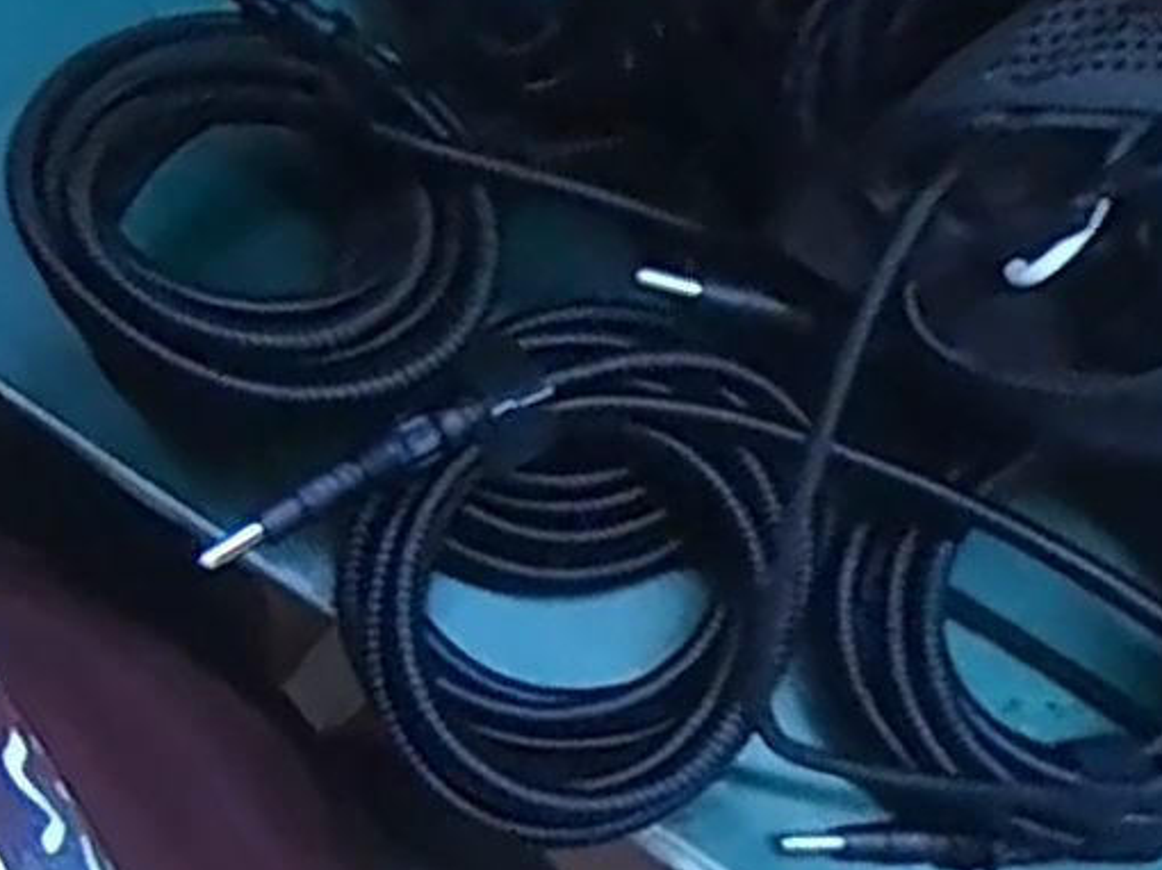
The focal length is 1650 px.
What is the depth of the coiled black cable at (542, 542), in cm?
40.5
